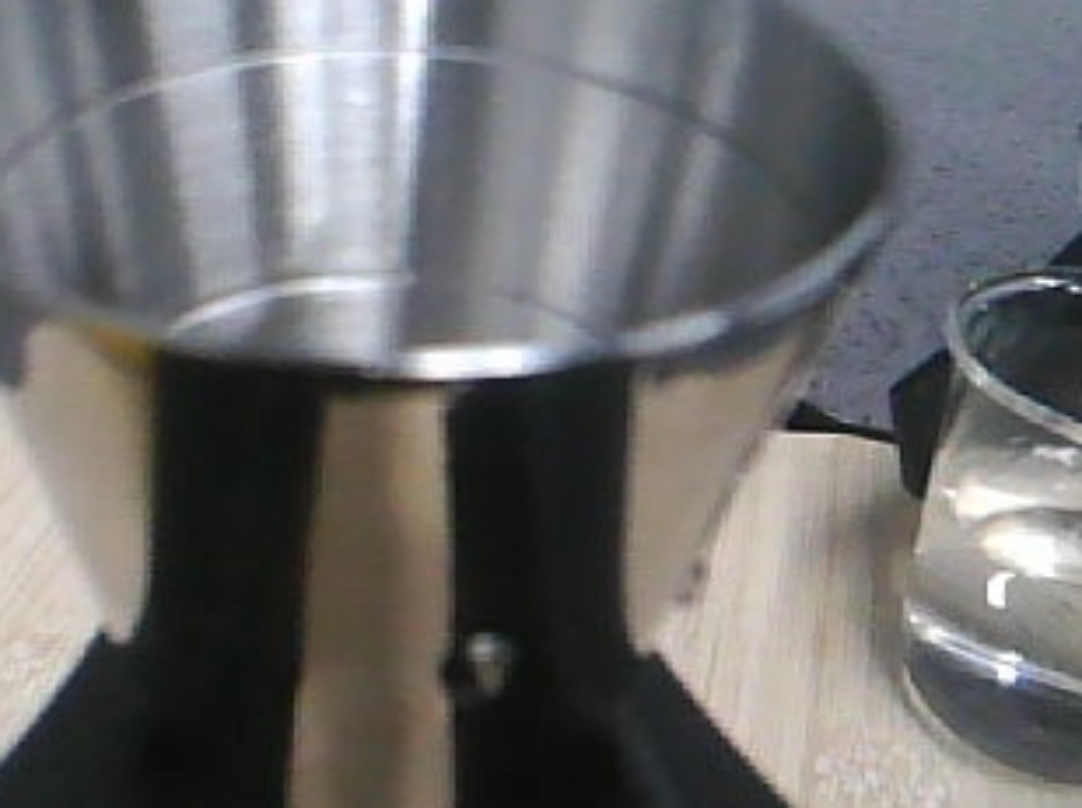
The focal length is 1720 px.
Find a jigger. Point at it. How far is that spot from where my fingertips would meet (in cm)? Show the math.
Where the fingertips would meet: pixel (367, 717), depth ≈ 11.6 cm
Jigger: pixel (397, 246), depth ≈ 11.0 cm
Forward = object depth - fingertip depth = 11.0 - 11.6 = -0.6 cm
Right of the fingertips ≈ 0.2 cm
Down from the fingertips ≈ -3.2 cm
Distance = √(forward² + right² + down²) = √((-0.6)² + 0.2² + (-3.2)²) = 3.3 cm
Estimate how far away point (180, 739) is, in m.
0.095
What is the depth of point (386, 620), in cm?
7.5
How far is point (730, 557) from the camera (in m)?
0.294
